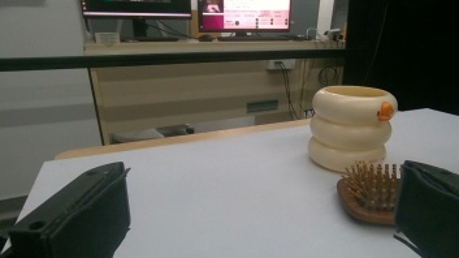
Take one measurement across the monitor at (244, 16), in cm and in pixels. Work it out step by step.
Actual size ≈ 60.3 cm
Opposite edges: (198, 16), (289, 16)
Size in the image = 289 - 198 = 91 px
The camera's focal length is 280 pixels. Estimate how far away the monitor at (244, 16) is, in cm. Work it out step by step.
Distance = focal length · actual size / size in the image = 280 · 60.3 / 91 = 185.5 cm
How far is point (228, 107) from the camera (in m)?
1.636
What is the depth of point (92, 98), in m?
1.315
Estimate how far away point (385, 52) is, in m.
1.414
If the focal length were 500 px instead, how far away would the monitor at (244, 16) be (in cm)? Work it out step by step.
Distance = focal length · actual size / size in the image = 500 · 60.3 / 91 = 331.3 cm
